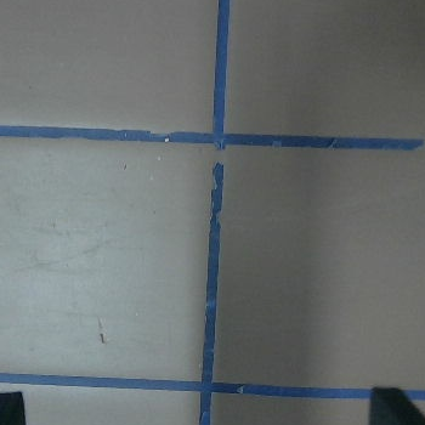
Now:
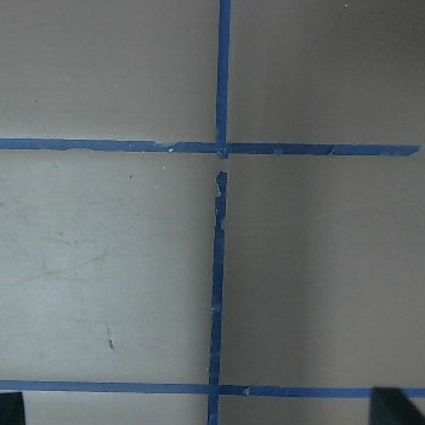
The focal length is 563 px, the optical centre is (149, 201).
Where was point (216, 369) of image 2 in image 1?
[210, 366]
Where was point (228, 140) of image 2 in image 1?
[226, 130]
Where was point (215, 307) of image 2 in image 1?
[210, 303]
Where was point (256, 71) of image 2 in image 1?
[256, 60]
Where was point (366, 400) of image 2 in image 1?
[365, 400]
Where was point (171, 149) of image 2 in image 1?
[167, 139]
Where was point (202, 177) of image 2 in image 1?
[198, 169]
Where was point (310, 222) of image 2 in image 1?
[309, 217]
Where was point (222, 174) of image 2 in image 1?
[219, 166]
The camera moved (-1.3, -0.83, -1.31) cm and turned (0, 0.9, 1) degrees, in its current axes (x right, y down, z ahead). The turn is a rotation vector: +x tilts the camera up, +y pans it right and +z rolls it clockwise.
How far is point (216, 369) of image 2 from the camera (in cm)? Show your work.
Match in image 1: (210, 366)
Lens distortion: small
Without the rotation = (210, 366) rotated by (0, -0.9, -1) degrees = (204, 365)
Parallax in x = 204 − 216 = -12 px
Pixels from centre = 204 − 149 = 55 px
Depth = (focal length × move right − pixels from centre × move ahead) ÷ parallax = (563 × (-1.3) − 55 × (-1.31)) ÷ (-12) = (-731.9 − (-72.05)) ÷ (-12) = -659.85 ÷ (-12) = 55.0 cm
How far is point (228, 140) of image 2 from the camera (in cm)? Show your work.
Match in image 1: (226, 130)
Lens distortion: small
Without the rotation = (226, 130) rotated by (0, -0.9, -1) degrees = (216, 129)
Parallax in x = 216 − 228 = -12 px
Pixels from centre = 216 − 149 = 67 px
Depth = (focal length × move right − pixels from centre × move ahead) ÷ parallax = (563 × (-1.3) − 67 × (-1.31)) ÷ (-12) = (-731.9 − (-87.77)) ÷ (-12) = -644.13 ÷ (-12) = 53.7 cm
